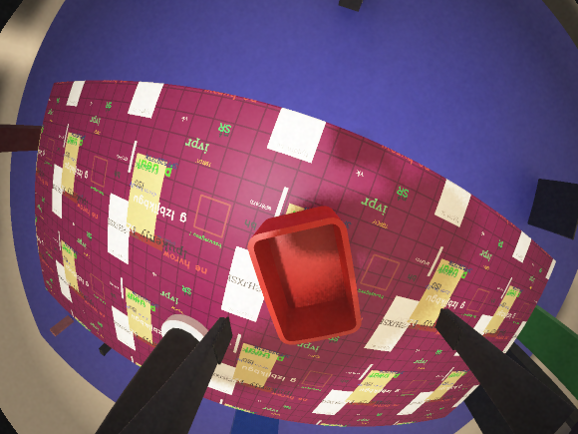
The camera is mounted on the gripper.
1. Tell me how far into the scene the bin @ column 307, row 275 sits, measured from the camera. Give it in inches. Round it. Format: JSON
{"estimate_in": 10}
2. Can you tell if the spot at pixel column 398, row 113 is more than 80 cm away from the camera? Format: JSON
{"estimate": true}
